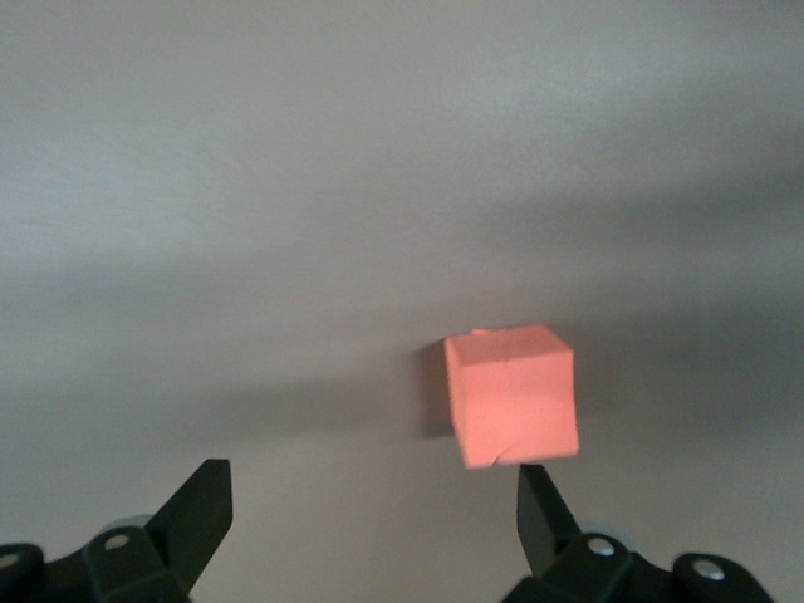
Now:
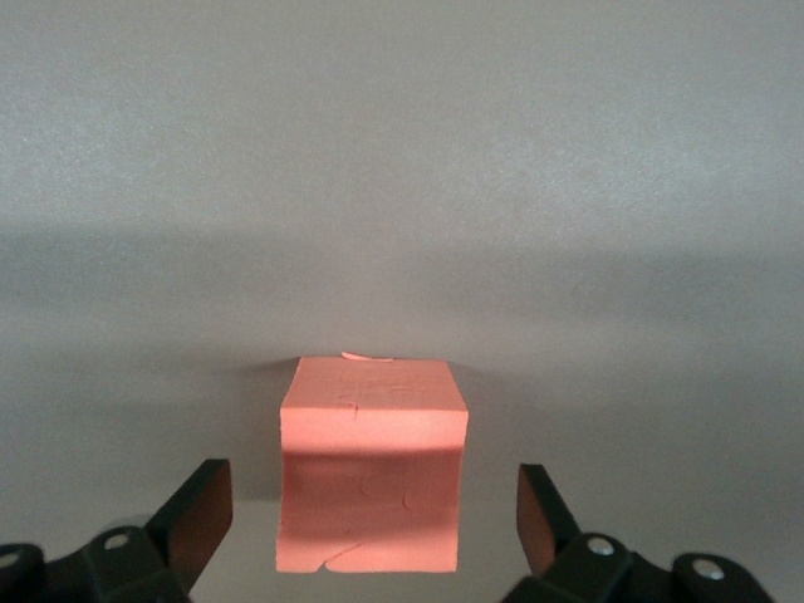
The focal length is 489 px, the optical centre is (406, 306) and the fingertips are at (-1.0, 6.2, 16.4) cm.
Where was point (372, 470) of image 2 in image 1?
[518, 396]
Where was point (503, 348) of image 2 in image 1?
[581, 308]
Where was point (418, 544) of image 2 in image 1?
[553, 439]
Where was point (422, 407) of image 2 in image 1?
[545, 352]
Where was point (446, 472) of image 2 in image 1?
[564, 392]
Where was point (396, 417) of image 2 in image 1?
[530, 361]
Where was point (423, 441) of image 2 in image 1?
[547, 374]
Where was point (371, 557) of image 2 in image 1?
[524, 450]
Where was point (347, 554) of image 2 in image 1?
[509, 451]
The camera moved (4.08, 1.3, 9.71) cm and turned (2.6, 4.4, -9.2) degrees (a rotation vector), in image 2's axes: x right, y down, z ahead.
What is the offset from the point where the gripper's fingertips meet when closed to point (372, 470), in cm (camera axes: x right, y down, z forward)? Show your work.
In image 1: (518, 396)
Lens distortion: small
Corrected for the turn = (518, 396) rotated by (-2.6, -4.4, 9.2) degrees = (463, 431)
Shift in x = 463 - 372 = 91 px
Pixels from centre = 463 - 406 = 57 px
Depth = (focal length * move right - pixels from centre * move ahead) / shift = (489 * 4.08 - 57 * 9.71) / 91 = (1995.12 - 553.47) / 91 = 1441.65 / 91 = 15.8 cm
Right of the camera = (x - centre x) * depth / focal length = (372 - 406) * 15.8 / 489 = -1.1 cm
Down from the camera = (y - centre y) * depth / focal length = (470 - 306) * 15.8 / 489 = 5.3 cm
From the fingertips = (right, down, depth) - fingertips = (-1.1, 5.3, 15.8) - (-1.0, 6.2, 16.4) = (-0.1, -0.9, -0.6) cm
Would closing now pinch that exact spot? yes
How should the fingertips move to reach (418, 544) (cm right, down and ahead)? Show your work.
In image 1: (553, 439)
Lens distortion: small
Corrected for the turn = (553, 439) rotated by (-2.6, -4.4, 9.2) degrees = (490, 479)
Shift in x = 490 - 418 = 72 px
Pixels from centre = 490 - 406 = 84 px
Depth = (focal length * move right - pixels from centre * move ahead) / shift = (489 * 4.08 - 84 * 9.71) / 72 = (1995.12 - 815.64) / 72 = 1179.48 / 72 = 16.4 cm
Right of the camera = (x - centre x) * depth / focal length = (418 - 406) * 16.4 / 489 = 0.4 cm
Down from the camera = (y - centre y) * depth / focal length = (544 - 306) * 16.4 / 489 = 8.0 cm
From the fingertips = (right, down, depth) - fingertips = (0.4, 8.0, 16.4) - (-1.0, 6.2, 16.4) = (1.4, 1.8, 0.0) cm
Would closing now pinch that exact spot? no
